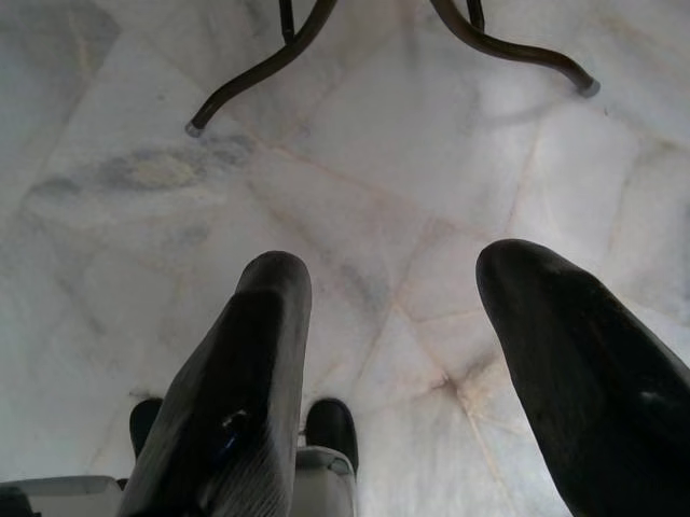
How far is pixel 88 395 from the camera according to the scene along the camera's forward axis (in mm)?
649

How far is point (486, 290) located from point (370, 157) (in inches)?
23.53

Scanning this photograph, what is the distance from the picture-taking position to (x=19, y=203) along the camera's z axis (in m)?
0.71

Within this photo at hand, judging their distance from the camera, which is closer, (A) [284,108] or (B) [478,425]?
(B) [478,425]

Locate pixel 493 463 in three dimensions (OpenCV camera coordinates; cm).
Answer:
(20.1, 28.4, 58.9)

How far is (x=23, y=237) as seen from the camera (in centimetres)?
69.9

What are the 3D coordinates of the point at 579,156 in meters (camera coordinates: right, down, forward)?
(0.355, -0.150, 0.654)

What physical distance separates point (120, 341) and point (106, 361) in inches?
1.39

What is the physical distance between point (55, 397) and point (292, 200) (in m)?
0.47

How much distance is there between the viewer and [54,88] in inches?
30.16

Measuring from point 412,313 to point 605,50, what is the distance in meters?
0.52

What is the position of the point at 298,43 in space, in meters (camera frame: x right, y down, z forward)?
(-0.060, -0.267, 0.545)

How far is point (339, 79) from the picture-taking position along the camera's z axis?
698mm

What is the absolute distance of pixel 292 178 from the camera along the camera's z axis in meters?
0.68

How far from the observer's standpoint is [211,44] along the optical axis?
73.1 centimetres

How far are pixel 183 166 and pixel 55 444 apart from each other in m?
0.46

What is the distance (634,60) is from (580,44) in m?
0.08

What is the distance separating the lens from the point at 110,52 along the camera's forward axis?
2.516 ft

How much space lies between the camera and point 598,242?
63.1cm
